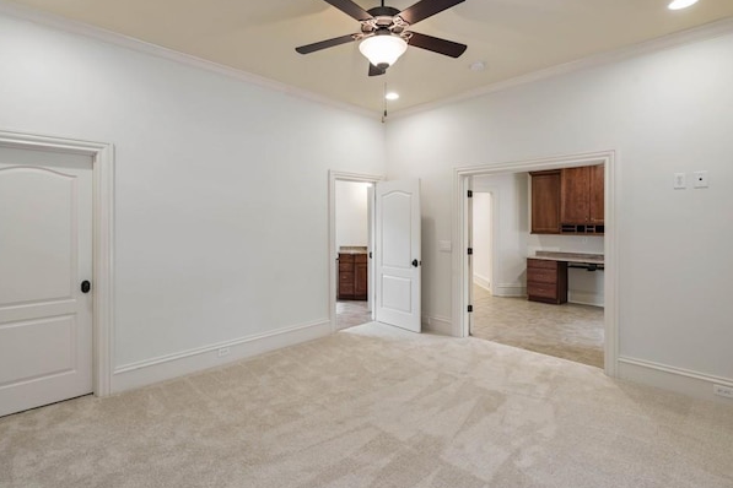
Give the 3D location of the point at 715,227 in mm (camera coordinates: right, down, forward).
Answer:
(2684, -127, 2969)

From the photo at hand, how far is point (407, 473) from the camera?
209cm

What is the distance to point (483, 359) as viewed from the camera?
3.83m

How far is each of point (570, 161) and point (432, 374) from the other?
95.0 inches

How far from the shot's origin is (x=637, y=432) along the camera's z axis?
253cm

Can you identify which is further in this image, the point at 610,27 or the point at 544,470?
the point at 610,27

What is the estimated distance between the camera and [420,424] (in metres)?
2.59

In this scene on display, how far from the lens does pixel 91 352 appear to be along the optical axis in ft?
9.91

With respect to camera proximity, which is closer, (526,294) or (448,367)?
(448,367)

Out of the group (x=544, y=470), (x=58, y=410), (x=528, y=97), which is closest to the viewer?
(x=544, y=470)

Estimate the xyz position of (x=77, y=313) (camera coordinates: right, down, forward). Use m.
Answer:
(-2.29, 0.55, 2.96)

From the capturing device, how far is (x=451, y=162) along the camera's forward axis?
182 inches

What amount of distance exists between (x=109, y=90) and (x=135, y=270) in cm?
146

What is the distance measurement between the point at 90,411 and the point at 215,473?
1.37m

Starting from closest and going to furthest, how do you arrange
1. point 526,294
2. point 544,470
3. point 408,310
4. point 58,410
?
point 544,470 < point 58,410 < point 408,310 < point 526,294

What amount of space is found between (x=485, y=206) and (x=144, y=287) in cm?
702

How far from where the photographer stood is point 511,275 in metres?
7.41

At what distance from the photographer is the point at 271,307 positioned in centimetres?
408

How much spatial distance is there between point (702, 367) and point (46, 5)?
18.2ft

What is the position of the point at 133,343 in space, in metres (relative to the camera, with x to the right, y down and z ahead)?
(-1.95, 0.84, 3.13)

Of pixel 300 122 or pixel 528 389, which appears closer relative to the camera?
pixel 528 389

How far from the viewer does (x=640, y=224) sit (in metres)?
3.29

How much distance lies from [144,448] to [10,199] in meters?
2.01
